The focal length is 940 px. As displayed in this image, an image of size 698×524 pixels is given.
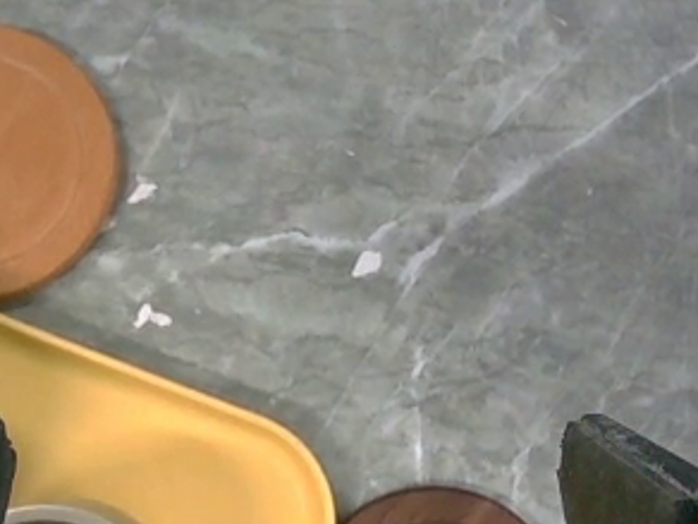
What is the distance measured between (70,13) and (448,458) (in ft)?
0.631

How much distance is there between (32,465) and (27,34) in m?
0.138

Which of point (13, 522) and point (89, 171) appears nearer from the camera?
point (13, 522)

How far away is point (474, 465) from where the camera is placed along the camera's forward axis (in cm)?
30.8

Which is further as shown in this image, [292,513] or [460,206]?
[460,206]

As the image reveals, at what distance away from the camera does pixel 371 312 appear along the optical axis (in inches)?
12.24

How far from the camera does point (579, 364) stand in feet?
1.042

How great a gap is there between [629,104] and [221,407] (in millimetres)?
176

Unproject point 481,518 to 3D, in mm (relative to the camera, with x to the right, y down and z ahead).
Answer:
(43, 83, 301)

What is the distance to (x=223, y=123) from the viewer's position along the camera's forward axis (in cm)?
31.4

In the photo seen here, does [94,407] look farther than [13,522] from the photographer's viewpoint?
Yes

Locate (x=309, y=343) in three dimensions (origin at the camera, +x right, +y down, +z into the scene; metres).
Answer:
(-0.013, 0.027, 0.307)

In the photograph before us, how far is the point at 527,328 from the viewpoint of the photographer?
1.040 feet

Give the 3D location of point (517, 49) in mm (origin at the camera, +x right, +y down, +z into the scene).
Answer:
(58, -73, 331)

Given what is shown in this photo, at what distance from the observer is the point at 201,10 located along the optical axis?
0.318 metres

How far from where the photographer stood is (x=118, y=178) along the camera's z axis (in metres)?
0.303

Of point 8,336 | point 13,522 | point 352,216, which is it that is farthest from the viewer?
point 352,216

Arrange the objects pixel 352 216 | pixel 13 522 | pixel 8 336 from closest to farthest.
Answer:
pixel 13 522
pixel 8 336
pixel 352 216

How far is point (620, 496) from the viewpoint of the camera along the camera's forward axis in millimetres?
120

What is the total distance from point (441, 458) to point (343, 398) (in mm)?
38

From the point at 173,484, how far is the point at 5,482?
0.487ft

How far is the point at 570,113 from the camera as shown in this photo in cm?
33.0

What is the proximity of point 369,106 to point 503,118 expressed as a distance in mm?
46
